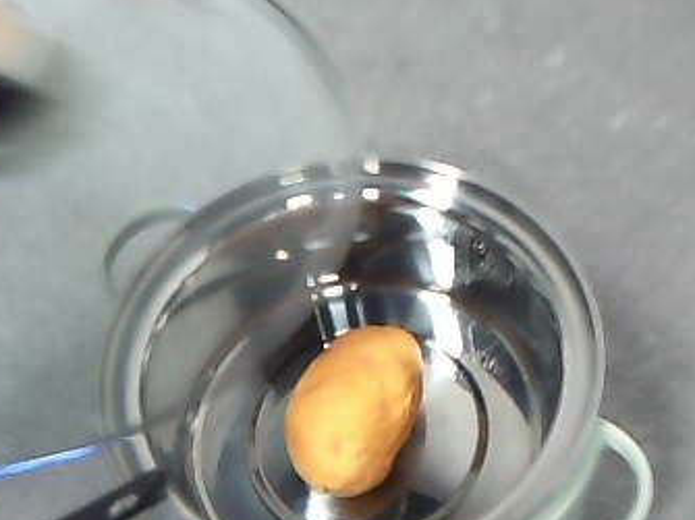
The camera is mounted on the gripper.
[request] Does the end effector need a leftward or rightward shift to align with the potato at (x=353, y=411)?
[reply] left
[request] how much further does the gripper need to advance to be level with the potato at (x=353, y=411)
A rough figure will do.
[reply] roughly 30 centimeters
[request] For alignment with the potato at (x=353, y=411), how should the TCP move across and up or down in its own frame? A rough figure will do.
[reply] left: 5 centimeters, down: 14 centimeters
